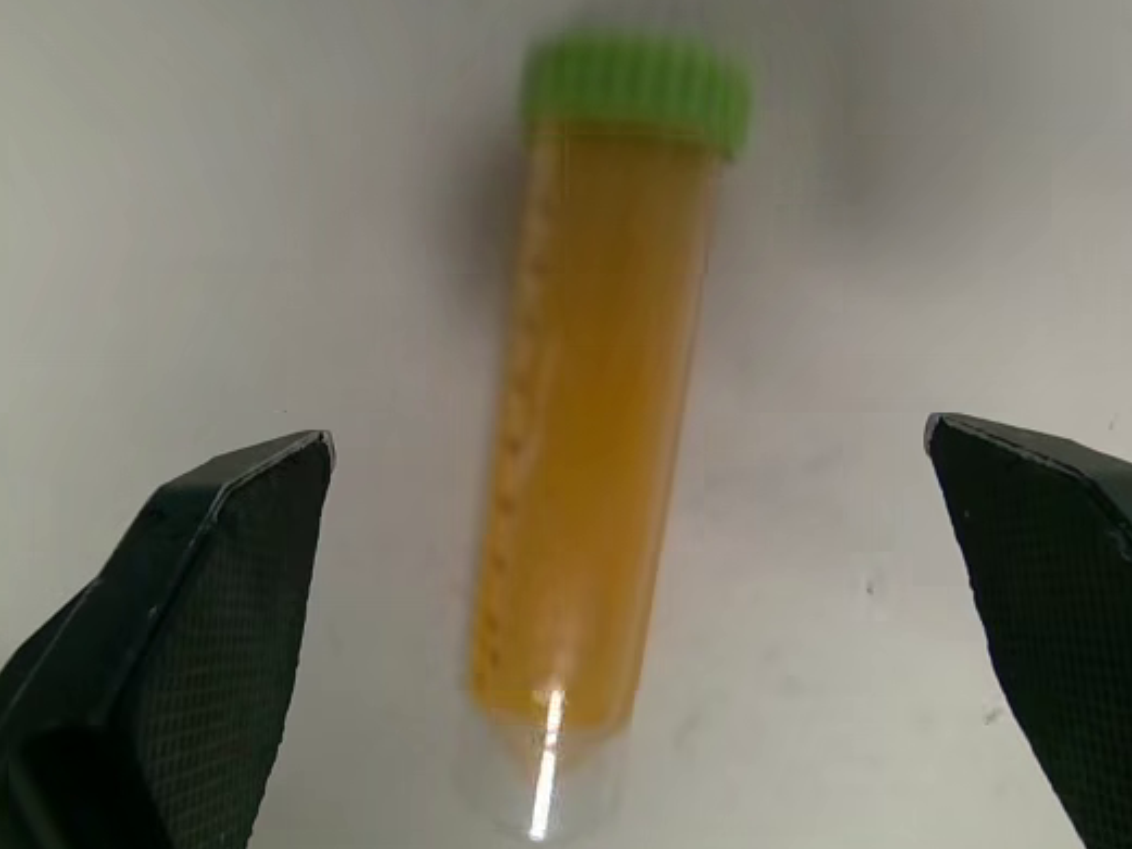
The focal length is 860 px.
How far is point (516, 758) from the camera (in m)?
0.155
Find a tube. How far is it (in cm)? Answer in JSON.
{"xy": [598, 446], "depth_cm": 13.4}
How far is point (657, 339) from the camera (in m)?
0.131
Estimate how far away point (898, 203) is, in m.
0.139
